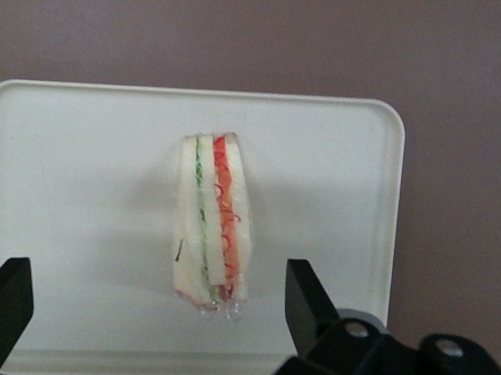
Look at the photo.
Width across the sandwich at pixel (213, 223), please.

Approximately 2.5in.

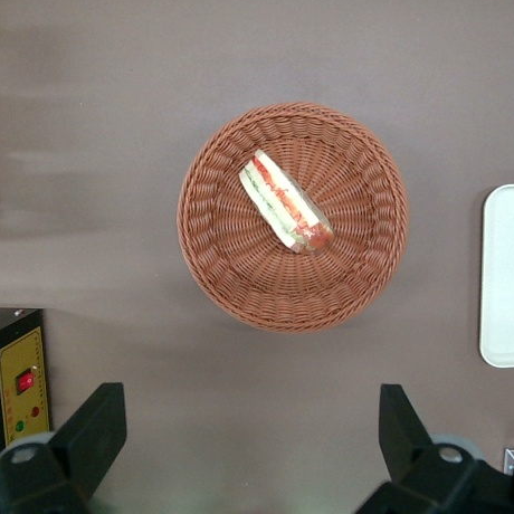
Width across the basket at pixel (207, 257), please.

Approximately 11.5in.

